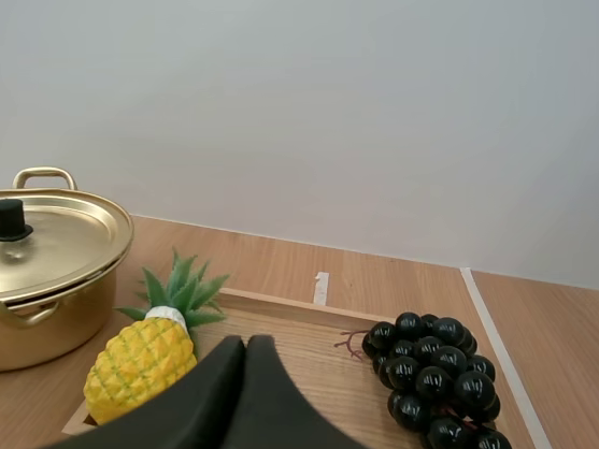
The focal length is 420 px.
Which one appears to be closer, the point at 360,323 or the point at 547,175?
the point at 360,323

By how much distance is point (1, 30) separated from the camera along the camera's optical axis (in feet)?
1.45

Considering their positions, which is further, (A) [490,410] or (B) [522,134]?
(B) [522,134]

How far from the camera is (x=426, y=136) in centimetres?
43.4

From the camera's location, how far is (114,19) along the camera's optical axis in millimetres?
423

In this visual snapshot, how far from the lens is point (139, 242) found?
1.522ft

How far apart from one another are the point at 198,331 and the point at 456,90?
328 millimetres

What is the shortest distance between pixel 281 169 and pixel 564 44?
0.29 m

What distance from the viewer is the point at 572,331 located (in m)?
0.40

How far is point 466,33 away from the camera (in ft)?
1.27

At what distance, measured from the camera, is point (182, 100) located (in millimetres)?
449

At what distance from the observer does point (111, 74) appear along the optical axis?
44.6cm

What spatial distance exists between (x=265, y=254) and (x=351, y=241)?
10.3 centimetres

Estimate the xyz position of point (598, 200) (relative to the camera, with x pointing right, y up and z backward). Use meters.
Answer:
(0.314, 0.025, -0.440)

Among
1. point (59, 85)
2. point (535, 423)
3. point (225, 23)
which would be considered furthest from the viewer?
point (59, 85)

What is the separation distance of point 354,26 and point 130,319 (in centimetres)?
33.3

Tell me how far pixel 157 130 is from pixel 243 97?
0.352 feet

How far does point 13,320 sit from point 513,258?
47.7 cm

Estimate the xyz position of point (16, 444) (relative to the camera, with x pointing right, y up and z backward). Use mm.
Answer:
(-168, -130, -239)

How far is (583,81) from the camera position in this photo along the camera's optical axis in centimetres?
39.4

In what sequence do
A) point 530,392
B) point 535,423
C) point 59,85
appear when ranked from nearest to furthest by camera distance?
1. point 535,423
2. point 530,392
3. point 59,85

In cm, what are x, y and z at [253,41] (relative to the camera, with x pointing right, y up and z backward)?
(-4.5, 18.0, -41.5)
